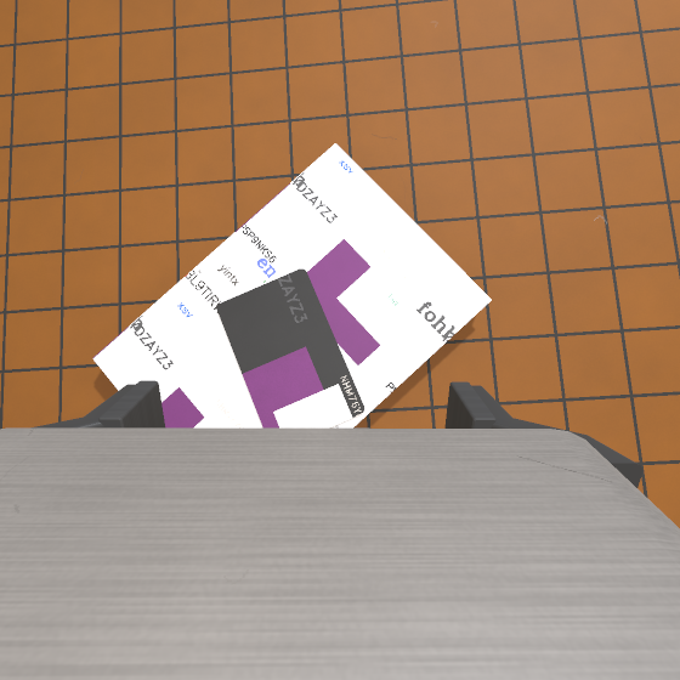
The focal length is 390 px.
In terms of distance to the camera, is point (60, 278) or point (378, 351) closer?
point (378, 351)

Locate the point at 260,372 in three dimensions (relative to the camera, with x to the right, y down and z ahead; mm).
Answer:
(-43, 17, 212)

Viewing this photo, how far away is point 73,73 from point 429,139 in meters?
0.23

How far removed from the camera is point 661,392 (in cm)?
21.4

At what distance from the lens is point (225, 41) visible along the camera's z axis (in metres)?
0.25

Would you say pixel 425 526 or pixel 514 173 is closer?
pixel 425 526

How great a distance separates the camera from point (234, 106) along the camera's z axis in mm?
247

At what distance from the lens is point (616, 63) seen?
0.776 ft

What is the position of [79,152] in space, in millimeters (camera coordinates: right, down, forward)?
(-165, -119, 249)

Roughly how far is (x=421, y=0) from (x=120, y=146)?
0.21 m

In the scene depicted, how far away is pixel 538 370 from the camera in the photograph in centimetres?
21.9

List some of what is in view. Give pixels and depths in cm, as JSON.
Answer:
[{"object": "book", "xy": [352, 279], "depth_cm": 21.6}, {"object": "card", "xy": [289, 356], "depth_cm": 21.2}]

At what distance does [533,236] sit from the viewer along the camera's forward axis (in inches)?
8.96

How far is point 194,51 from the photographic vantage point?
0.25 metres

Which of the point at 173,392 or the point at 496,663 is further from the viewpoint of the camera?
the point at 173,392

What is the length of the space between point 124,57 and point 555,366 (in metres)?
0.33

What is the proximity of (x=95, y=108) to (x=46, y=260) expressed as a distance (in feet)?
0.34

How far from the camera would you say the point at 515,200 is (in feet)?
0.76
